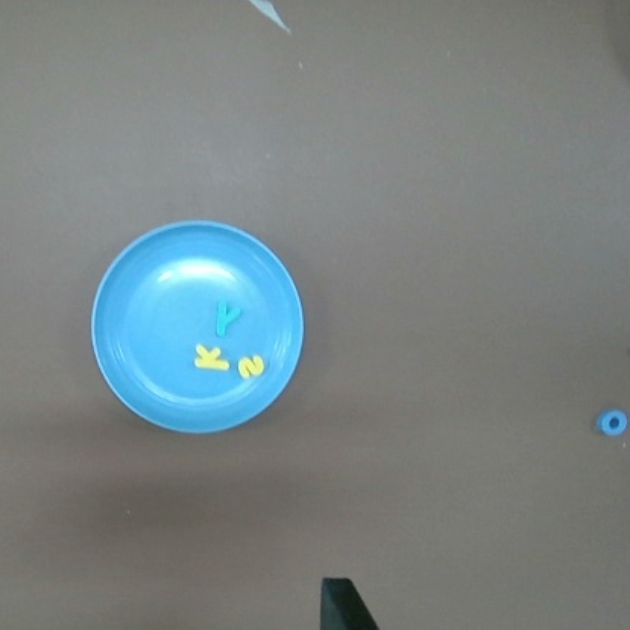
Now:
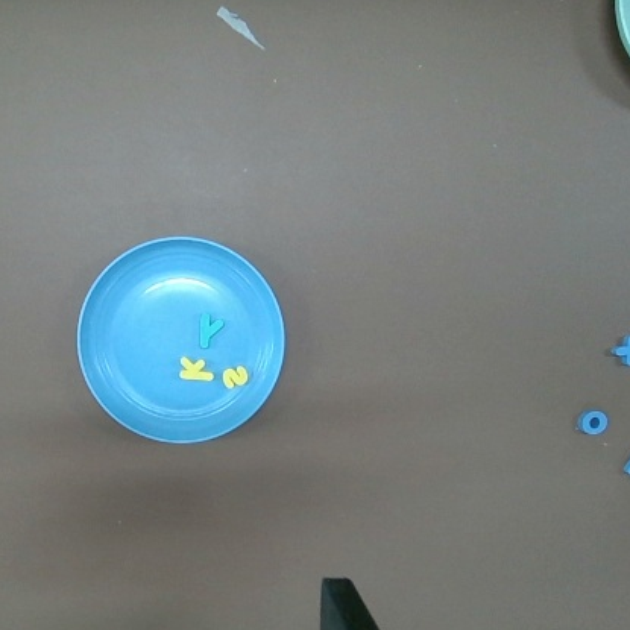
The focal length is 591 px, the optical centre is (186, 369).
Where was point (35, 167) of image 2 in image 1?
[53, 146]
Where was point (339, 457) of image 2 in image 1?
[354, 452]
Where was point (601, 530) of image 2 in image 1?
[617, 533]
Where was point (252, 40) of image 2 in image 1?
[278, 22]
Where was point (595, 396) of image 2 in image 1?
[616, 396]
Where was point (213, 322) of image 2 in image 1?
[230, 310]
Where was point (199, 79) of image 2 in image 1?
[223, 61]
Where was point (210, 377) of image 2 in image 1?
[225, 366]
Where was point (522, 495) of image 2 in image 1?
[539, 495]
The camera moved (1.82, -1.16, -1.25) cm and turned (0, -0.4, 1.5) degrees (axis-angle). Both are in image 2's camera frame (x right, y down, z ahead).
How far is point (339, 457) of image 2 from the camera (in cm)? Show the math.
Match in image 1: (354, 452)
Lens distortion: small
With the camera's turn undone = (354, 452) rotated by (0, 0.4, -1.5) degrees = (361, 448)
Disparity in x = 361 − 339 = 22 px
Pixels from centre = 361 − 186 = 175 px
Depth = (focal length × move right − pixels from centre × move ahead) / disparity = (591 × 1.82 − 175 × (-1.25)) / 22 = (1075.62 − (-218.75)) / 22 = 1294.37 / 22 = 58.8 cm
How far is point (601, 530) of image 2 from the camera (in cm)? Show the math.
Match in image 1: (617, 533)
Lens distortion: small
With the camera's turn undone = (617, 533) rotated by (0, 0.4, -1.5) degrees = (628, 522)
Disparity in x = 628 − 601 = 27 px
Pixels from centre = 628 − 186 = 442 px
Depth = (focal length × move right − pixels from centre × move ahead) / disparity = (591 × 1.82 − 442 × (-1.25)) / 27 = (1075.62 − (-552.5)) / 27 = 1628.12 / 27 = 60.3 cm
